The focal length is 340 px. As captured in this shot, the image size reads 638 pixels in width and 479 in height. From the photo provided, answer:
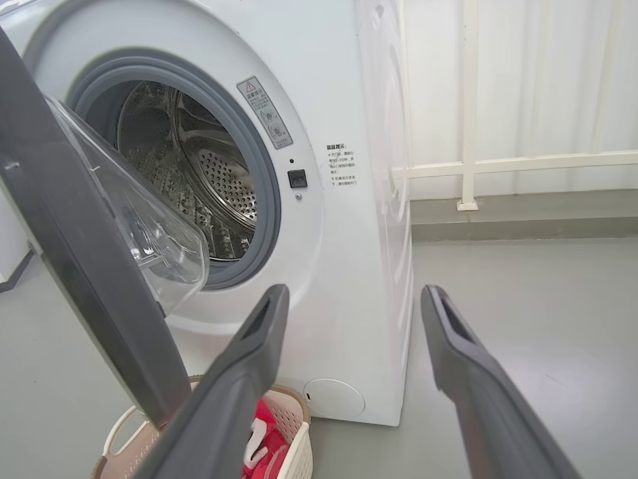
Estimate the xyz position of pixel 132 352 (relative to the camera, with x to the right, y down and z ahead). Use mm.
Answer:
(-118, 71, 217)

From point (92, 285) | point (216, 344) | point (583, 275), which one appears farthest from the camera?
point (583, 275)

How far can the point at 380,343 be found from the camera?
460 mm

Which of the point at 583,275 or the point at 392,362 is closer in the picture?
the point at 392,362

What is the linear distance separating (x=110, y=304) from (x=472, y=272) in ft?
3.154

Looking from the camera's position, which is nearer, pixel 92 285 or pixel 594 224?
pixel 92 285

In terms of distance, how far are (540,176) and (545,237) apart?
24.7 centimetres

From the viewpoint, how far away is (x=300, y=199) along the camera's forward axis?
0.414 m

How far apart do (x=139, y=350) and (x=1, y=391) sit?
38.20 inches

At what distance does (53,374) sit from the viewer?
34.18 inches

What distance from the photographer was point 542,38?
925 millimetres

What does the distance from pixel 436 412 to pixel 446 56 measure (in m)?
0.997

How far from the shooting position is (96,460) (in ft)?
2.001

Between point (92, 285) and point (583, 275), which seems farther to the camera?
point (583, 275)

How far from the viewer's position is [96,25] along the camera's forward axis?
0.381 meters

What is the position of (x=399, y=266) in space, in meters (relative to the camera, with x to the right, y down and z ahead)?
(0.130, 0.043, 0.541)

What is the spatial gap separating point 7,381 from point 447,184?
1434 millimetres

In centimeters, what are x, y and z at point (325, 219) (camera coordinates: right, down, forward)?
(0.7, -2.4, 39.7)

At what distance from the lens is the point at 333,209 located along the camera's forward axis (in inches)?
15.29

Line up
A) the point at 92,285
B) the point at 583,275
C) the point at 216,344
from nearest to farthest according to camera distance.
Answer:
1. the point at 92,285
2. the point at 216,344
3. the point at 583,275

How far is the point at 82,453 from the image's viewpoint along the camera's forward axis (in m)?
0.636

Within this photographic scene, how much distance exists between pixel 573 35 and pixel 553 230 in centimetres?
60.1

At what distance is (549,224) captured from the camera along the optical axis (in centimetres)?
109.4
